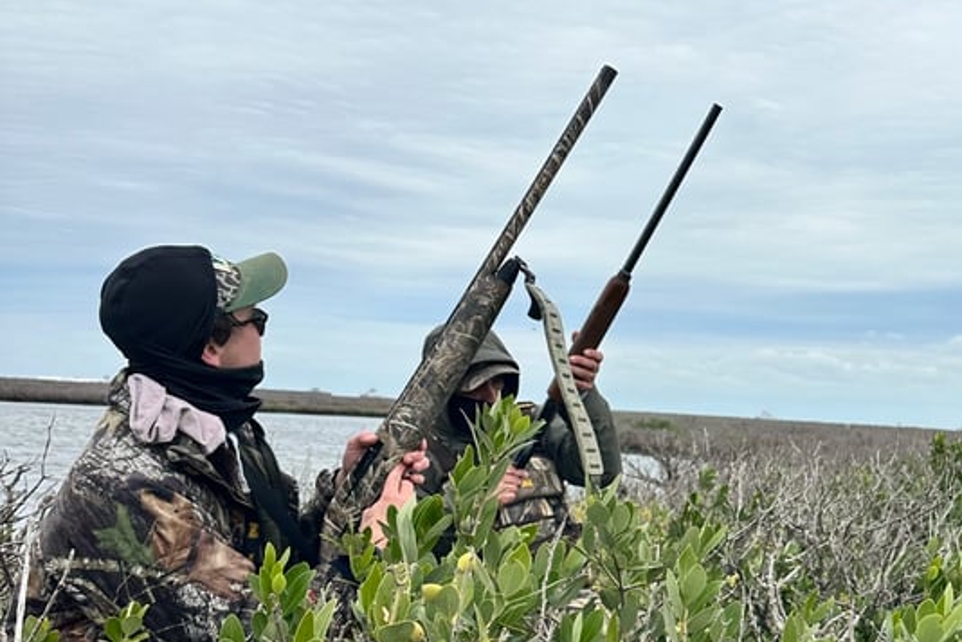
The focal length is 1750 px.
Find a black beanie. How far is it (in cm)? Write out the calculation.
Position in the image: (161, 303)
Endpoints: (116, 345), (209, 255)
Apparent size = sqrt((209 - 116)^2 + (345 - 255)^2) = 129 px
True size ≈ 20.2 cm
Depth = focal length * true size / apparent size = 1750 * 20.2 / 129 = 274.0 cm
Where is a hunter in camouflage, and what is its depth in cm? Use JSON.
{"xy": [182, 478], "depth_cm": 263.3}
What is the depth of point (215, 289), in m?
2.758
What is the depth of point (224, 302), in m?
2.790
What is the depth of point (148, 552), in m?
2.512
